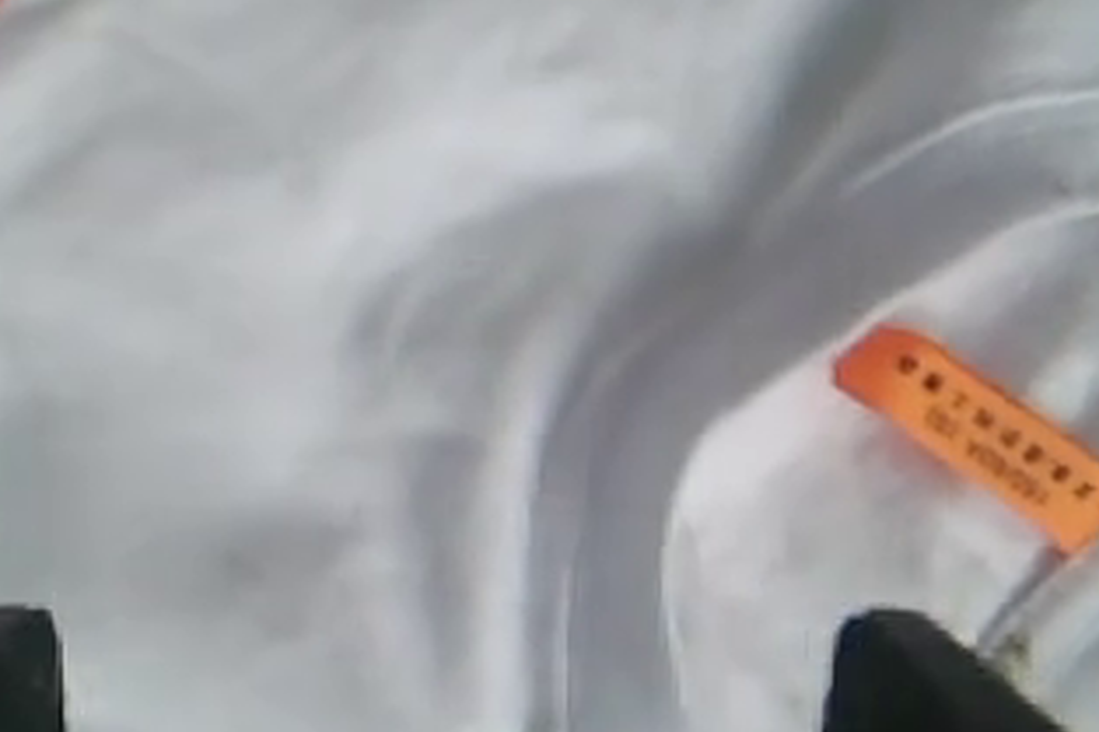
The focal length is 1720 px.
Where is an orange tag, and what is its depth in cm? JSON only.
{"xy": [971, 425], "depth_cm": 24.5}
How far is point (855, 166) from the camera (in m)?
0.249
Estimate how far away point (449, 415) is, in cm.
23.7
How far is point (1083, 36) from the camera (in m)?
0.253
